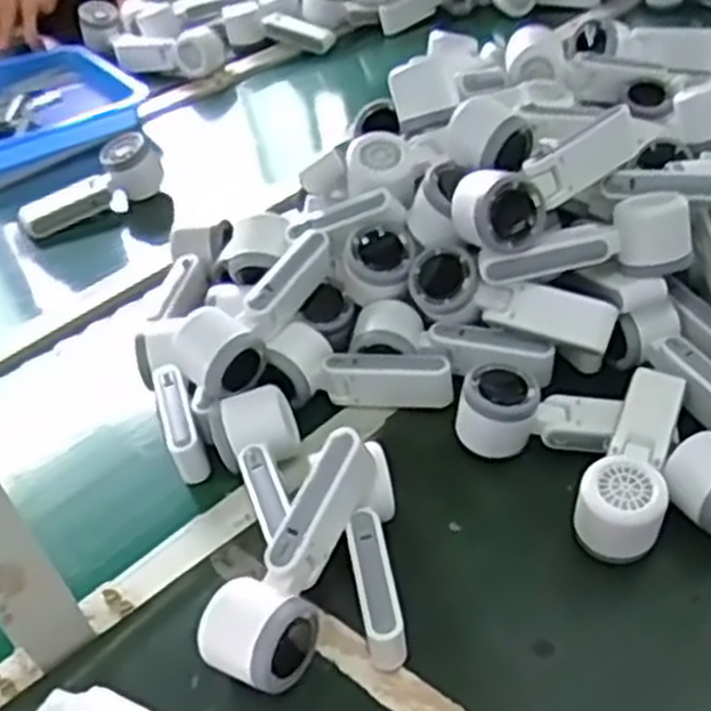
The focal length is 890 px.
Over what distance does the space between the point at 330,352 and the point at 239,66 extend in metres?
0.790

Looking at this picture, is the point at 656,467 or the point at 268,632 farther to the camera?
the point at 656,467

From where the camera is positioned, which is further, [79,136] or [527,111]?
[79,136]

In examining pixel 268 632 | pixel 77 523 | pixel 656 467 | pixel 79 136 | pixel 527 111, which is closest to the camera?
pixel 268 632

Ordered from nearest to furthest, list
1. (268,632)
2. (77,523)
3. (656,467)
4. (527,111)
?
(268,632) → (656,467) → (77,523) → (527,111)

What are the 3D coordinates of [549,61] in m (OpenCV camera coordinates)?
(0.194, -0.288, 0.912)

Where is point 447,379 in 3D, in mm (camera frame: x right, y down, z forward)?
(75, 20, 718)

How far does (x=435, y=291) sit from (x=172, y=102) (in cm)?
77.8

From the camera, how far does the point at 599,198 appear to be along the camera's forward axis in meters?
0.740

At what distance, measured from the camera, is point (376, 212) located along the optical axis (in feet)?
2.493

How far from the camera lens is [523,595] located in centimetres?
59.5

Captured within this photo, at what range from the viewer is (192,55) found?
1.361 meters

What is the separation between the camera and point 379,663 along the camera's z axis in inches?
21.61

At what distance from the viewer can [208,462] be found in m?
0.707

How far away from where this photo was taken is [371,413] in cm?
74.5

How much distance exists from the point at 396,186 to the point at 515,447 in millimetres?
254

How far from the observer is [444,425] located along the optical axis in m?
0.718

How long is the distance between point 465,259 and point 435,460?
0.165m

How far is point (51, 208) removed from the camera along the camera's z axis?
108.0 centimetres

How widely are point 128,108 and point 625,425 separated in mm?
886

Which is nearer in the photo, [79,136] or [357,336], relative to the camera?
[357,336]

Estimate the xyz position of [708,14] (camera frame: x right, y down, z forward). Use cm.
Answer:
(52.6, -50.3, 135.1)

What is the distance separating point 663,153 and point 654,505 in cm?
38.3
